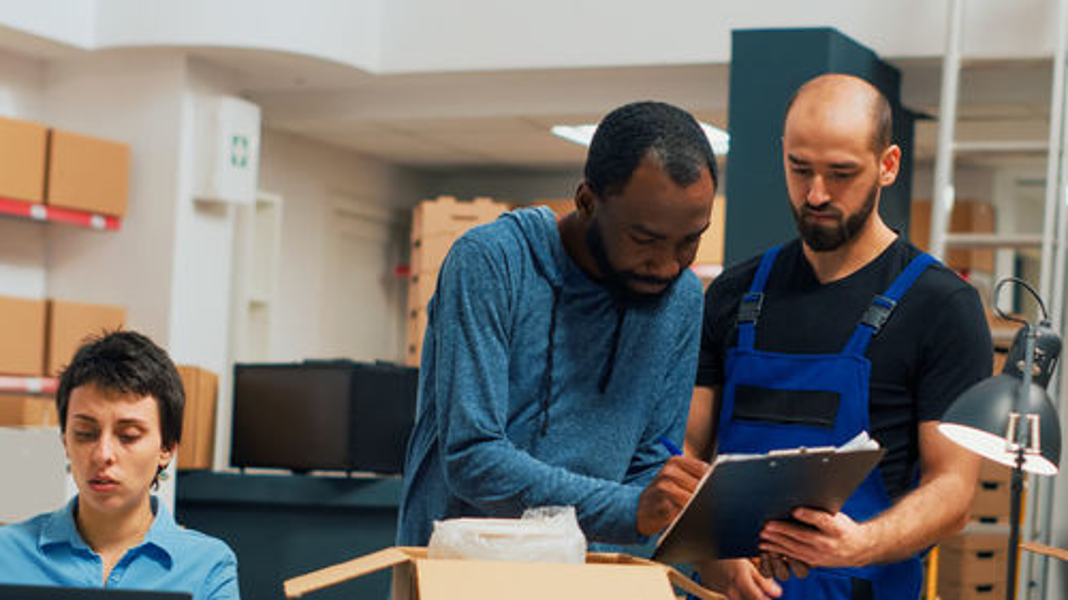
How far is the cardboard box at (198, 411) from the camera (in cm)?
521.1
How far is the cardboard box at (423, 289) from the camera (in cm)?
747.3
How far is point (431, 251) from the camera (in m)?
7.539
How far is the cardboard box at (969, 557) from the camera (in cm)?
519.1
